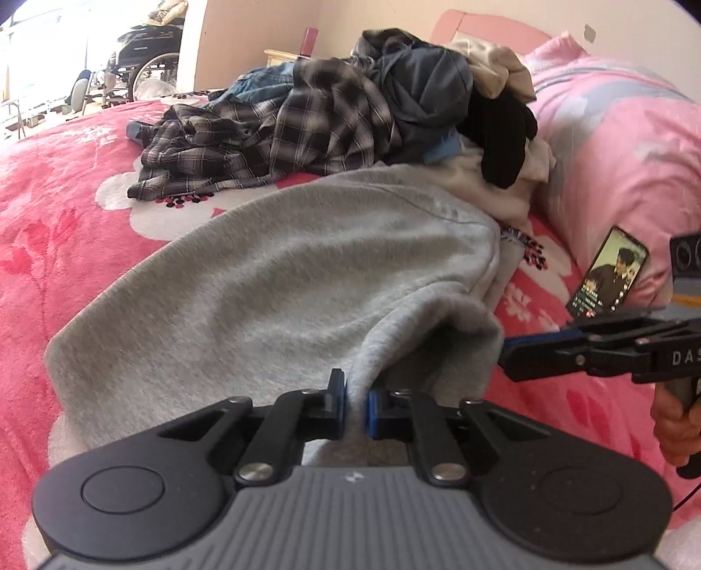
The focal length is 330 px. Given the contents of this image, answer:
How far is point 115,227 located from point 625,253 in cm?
65.7

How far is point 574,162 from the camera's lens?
455mm

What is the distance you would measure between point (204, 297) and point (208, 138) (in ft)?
0.871

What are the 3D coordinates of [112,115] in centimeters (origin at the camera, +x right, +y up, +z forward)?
(-51.8, 39.2, 47.1)

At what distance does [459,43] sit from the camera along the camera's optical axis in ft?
1.471

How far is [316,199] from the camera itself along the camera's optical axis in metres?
0.308

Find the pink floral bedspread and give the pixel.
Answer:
(53,184)

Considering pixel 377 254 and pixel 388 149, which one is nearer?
pixel 377 254

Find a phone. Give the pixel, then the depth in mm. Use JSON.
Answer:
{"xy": [609, 276], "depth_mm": 366}

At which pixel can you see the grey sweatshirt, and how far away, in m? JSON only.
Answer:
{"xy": [281, 281], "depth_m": 0.239}

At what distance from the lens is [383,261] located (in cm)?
28.8

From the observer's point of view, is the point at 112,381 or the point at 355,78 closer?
the point at 112,381

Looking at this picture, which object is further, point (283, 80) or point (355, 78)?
point (283, 80)

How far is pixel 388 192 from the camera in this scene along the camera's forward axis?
0.368m

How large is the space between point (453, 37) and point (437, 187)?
1.282 metres

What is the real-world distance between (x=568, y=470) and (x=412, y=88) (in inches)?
20.84

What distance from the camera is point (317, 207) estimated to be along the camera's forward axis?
304 millimetres

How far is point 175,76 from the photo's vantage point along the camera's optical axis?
4.735ft

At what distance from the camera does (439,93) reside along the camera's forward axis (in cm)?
40.2

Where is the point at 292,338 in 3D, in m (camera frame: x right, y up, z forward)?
(-0.040, -0.026, 0.211)
